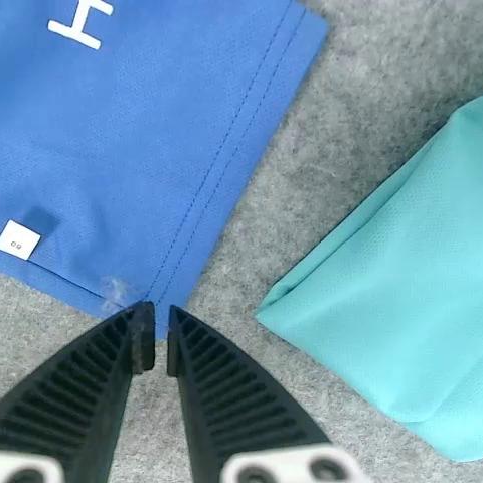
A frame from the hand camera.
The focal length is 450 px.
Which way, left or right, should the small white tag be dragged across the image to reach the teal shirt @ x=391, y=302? Right.
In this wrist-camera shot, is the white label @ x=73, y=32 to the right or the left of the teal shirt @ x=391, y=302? Left.
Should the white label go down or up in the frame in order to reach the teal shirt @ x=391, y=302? Down.
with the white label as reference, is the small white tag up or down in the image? Down.
